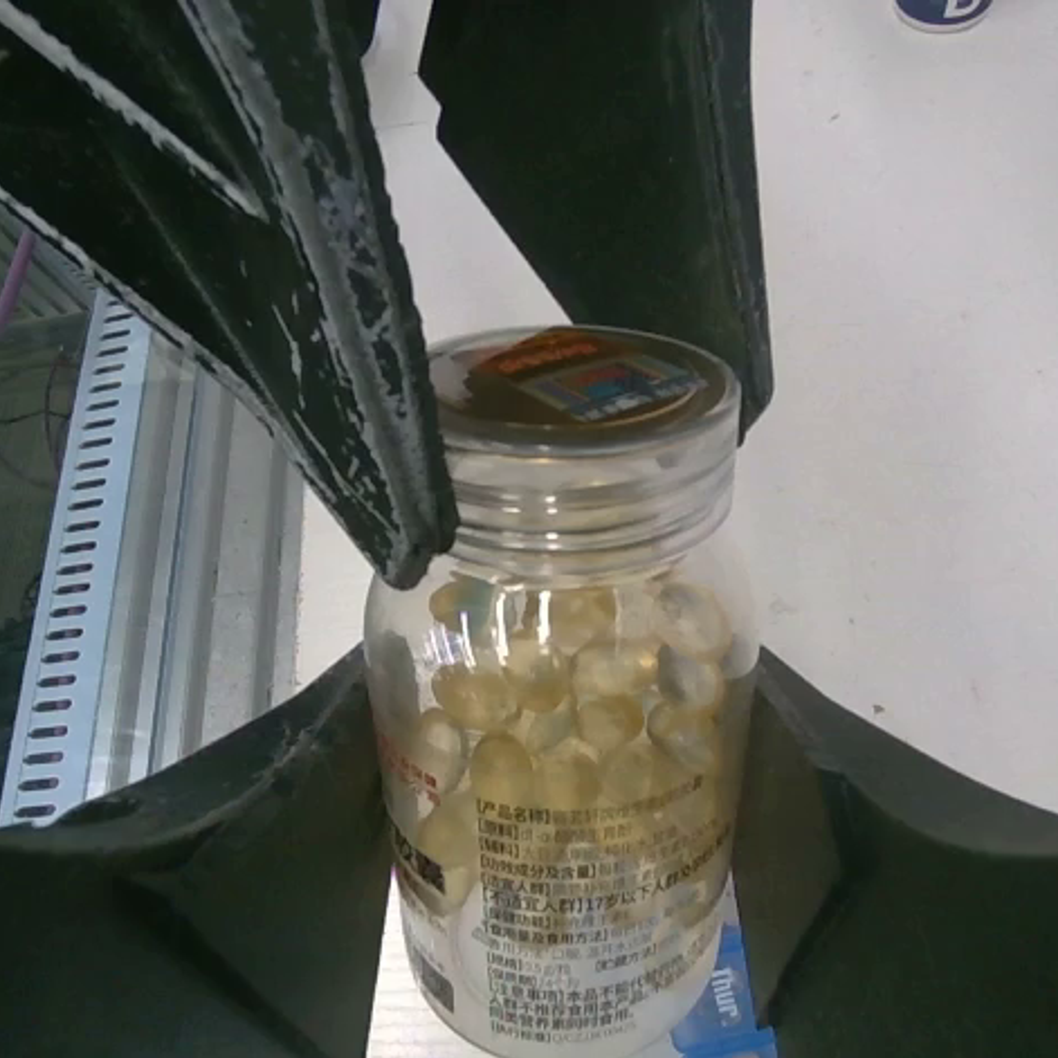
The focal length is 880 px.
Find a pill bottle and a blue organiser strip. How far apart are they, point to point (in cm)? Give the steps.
Pill bottle: pixel (562, 675), depth ≈ 9.2 cm
Blue organiser strip: pixel (717, 1038), depth ≈ 27.4 cm
Gap in the image plane ≈ 14.9 cm
Depth gap = 27.4 - 9.2 = 18.2 cm
Total distance = √(gap in the image plane² + depth gap²) = √(14.9² + 18.2²) = 23.5 cm
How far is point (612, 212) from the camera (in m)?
0.106
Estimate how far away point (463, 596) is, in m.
0.092
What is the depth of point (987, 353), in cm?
38.2
